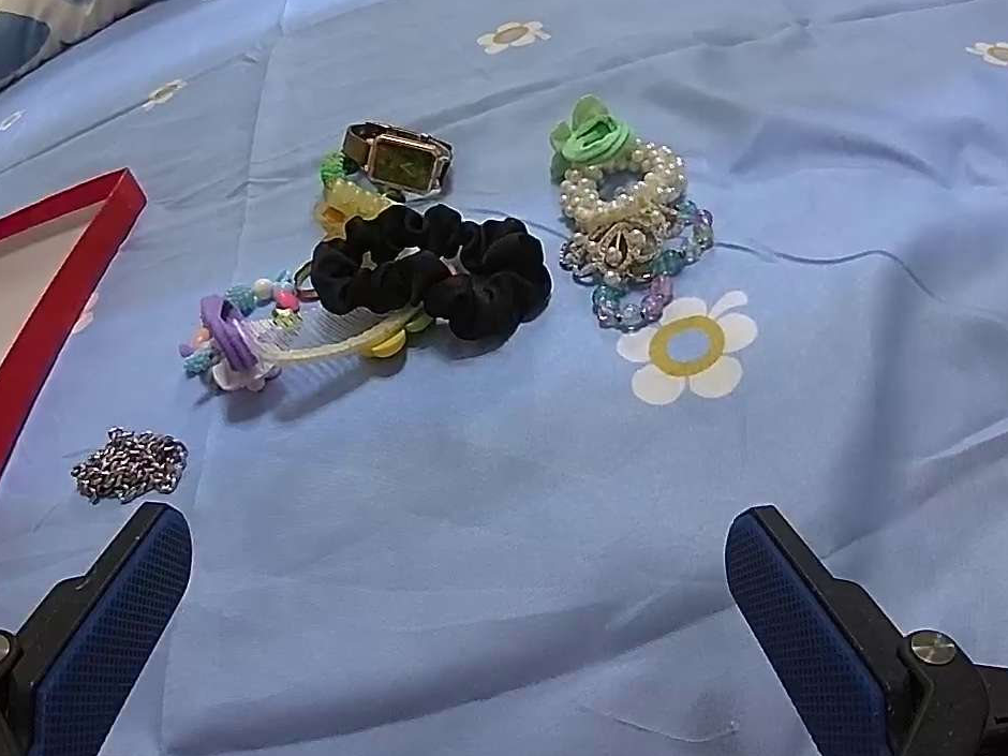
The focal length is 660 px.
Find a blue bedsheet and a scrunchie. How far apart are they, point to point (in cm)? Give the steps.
Blue bedsheet: at (460, 709), depth ≈ 14.4 cm
Scrunchie: at (502, 287), depth ≈ 23.5 cm
Gap across the image ≈ 10.9 cm
Depth gap = 23.5 - 14.4 = 9.1 cm
Straight-line distance = √(gap across the image² + depth gap²) = √(10.9² + 9.1²) = 14.2 cm
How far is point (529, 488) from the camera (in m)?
0.187
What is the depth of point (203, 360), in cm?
26.3
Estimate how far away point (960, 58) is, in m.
0.282
